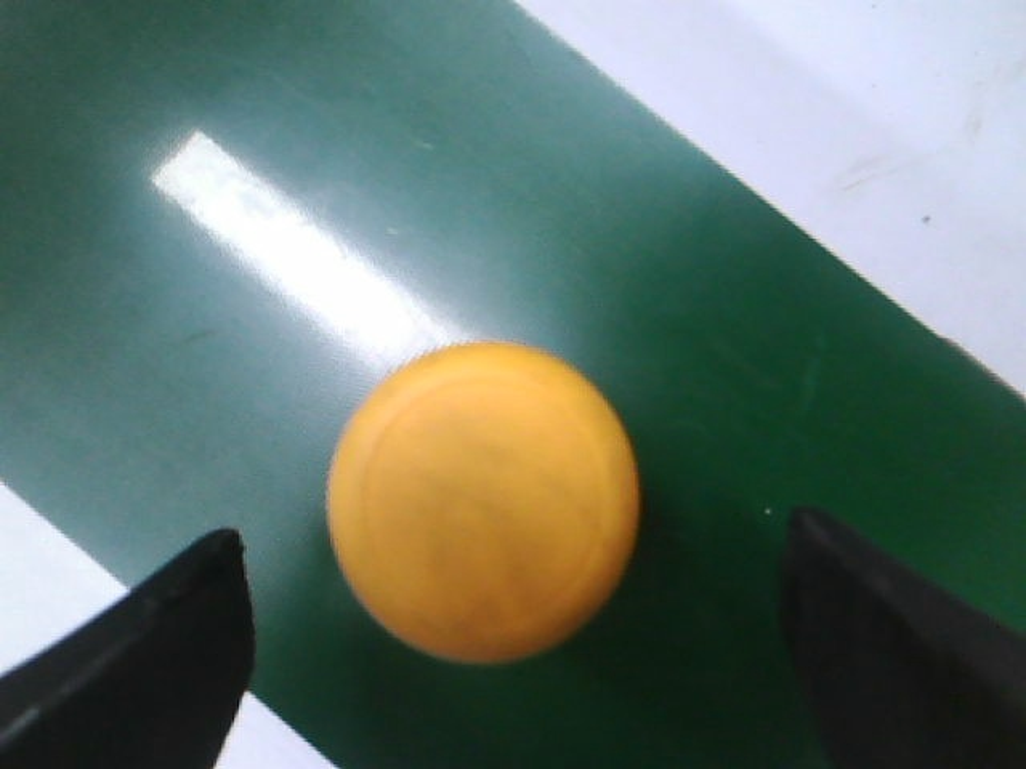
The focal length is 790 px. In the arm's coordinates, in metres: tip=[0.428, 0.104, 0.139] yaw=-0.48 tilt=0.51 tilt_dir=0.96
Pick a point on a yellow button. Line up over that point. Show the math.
Yellow button: pixel (483, 481)
Going straight down, the gripper lands at: (528, 582)
Offset right in the picture ≈ -0.007 m
Offset up in the picture ≈ 0.015 m
Picture right, in the arm's axes = (cos(yaw), sin(yaw)) = (cos(-0.48), sin(-0.48)) = (0.887, -0.462)
Picture up, in the arm's axes = (-sin(yaw), cos(yaw)) = (0.462, 0.887)
Move = offset right × picture right + offset up × picture up = -0.007 × (0.887, -0.462) + 0.015 × (0.462, 0.887) = (0.001, 0.017) m
Target = tip + move = (0.428, 0.104) + (0.001, 0.017) = (0.429, 0.121) m
Distance to move = √(0.001² + 0.017²) = 0.017 m
Already lined up (within 0.02 m)? 0.017 < 0.02, so yes
